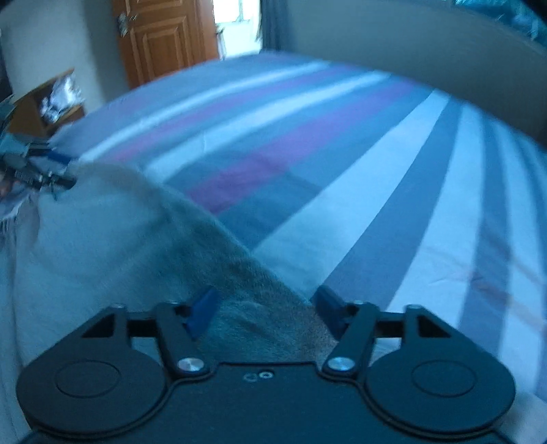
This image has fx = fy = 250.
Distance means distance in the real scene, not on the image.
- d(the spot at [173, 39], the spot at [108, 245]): 83.5 in
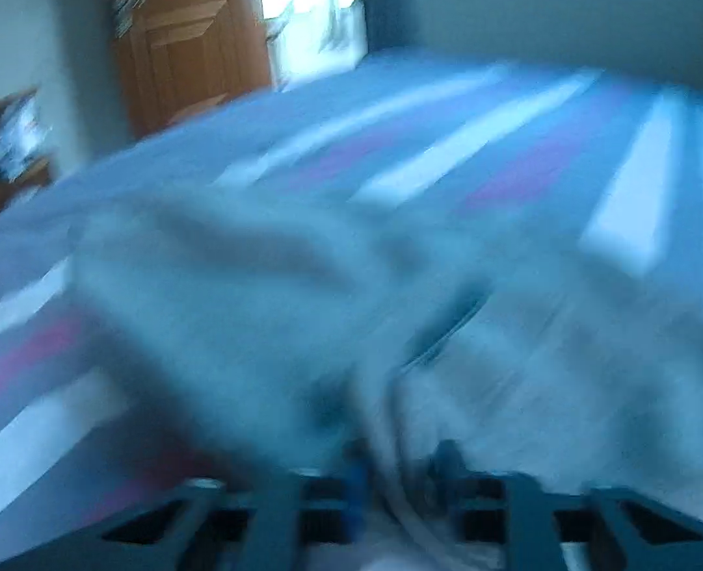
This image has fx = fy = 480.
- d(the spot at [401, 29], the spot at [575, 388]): 75.4 in
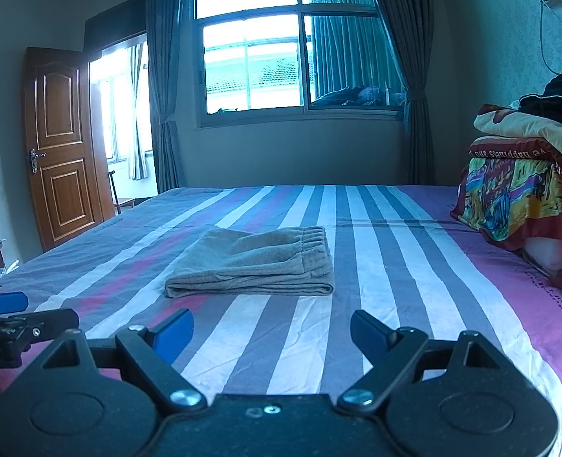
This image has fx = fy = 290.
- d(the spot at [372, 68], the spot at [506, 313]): 92.7 in
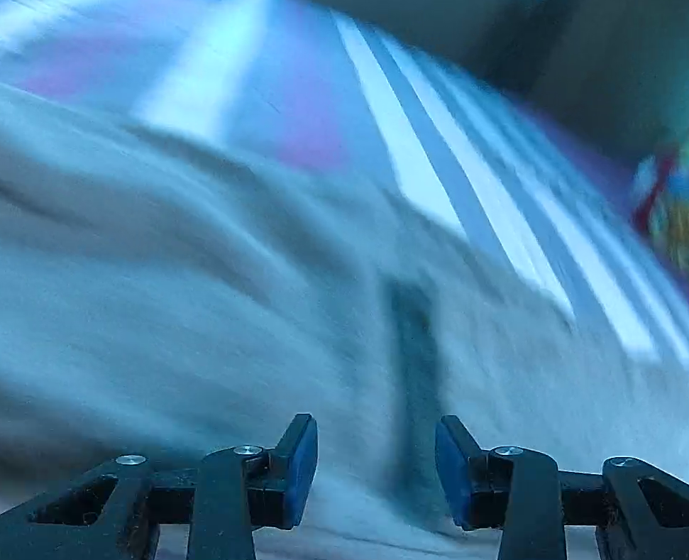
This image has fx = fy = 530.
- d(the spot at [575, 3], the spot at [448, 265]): 77.1 in
